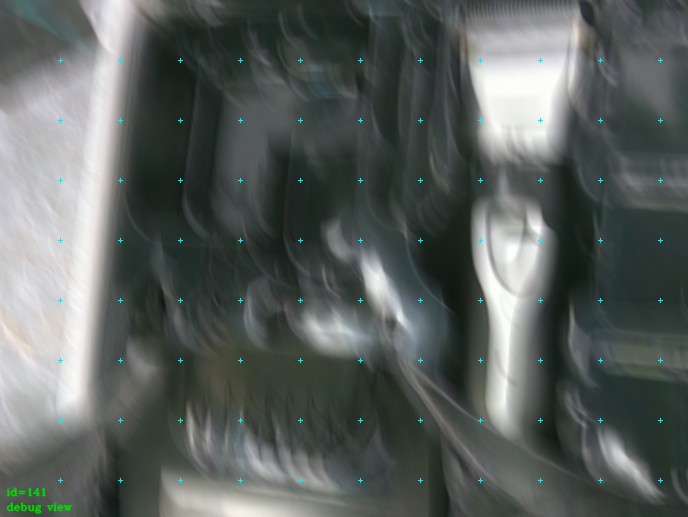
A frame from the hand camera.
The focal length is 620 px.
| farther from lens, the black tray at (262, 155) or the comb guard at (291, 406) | The black tray |
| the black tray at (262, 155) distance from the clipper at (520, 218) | 127 millimetres |
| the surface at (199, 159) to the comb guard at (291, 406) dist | 190 millimetres |
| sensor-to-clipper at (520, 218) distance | 226 millimetres |
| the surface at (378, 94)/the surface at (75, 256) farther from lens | The surface at (75, 256) |
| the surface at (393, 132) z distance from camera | 245 millimetres |
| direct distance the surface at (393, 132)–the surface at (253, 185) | 80 millimetres |
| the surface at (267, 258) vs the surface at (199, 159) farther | The surface at (199, 159) |
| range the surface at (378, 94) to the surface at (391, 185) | 35 millimetres |
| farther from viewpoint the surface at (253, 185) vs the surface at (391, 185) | The surface at (253, 185) |
